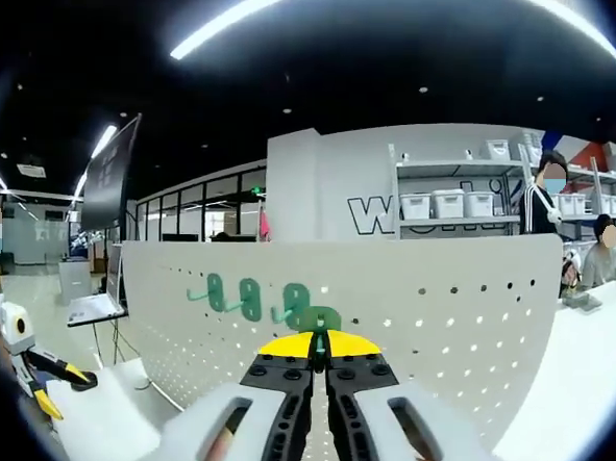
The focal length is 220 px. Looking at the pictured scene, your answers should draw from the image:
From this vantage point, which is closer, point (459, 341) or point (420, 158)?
point (459, 341)

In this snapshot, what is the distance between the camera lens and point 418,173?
2.06 m

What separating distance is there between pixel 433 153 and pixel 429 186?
45.6 cm

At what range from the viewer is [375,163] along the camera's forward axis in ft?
8.44

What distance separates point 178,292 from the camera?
10.32 inches

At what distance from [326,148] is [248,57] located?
1.62 metres

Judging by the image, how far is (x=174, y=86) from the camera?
173.8cm

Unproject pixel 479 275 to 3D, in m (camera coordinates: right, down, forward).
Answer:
(0.129, 0.034, 0.127)

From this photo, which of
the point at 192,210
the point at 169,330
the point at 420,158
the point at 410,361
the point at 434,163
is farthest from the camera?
the point at 192,210

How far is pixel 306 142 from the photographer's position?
278.9 centimetres

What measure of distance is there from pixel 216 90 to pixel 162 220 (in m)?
4.22

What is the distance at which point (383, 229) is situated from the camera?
251.8cm

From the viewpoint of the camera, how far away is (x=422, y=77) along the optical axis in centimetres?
162.4

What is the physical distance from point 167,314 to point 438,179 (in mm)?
2692

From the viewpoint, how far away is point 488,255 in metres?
0.12

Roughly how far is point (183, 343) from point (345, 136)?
2.96m

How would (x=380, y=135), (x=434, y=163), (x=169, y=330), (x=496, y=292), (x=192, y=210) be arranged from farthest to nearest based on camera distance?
(x=192, y=210)
(x=380, y=135)
(x=434, y=163)
(x=169, y=330)
(x=496, y=292)

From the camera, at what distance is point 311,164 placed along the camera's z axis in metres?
2.75

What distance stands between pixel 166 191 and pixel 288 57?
15.286 feet

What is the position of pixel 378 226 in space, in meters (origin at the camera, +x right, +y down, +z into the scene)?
(0.844, -0.049, 2.539)

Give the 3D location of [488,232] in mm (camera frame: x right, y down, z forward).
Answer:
(2103, 30, 1947)

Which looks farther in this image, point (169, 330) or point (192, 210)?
point (192, 210)

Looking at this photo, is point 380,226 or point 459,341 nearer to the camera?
point 459,341
